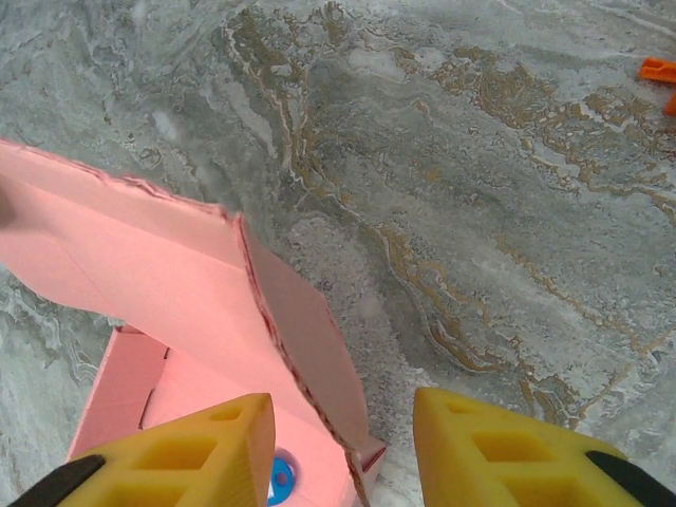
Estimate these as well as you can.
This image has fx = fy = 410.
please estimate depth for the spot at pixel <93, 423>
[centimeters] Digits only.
23.0

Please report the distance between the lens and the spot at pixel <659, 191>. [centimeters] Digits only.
17.0

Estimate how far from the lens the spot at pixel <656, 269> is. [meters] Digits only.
0.166

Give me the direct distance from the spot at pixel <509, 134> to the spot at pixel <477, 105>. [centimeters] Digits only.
2.3

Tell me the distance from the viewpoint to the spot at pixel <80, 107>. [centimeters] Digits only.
33.7

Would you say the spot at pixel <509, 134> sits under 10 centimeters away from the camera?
No.

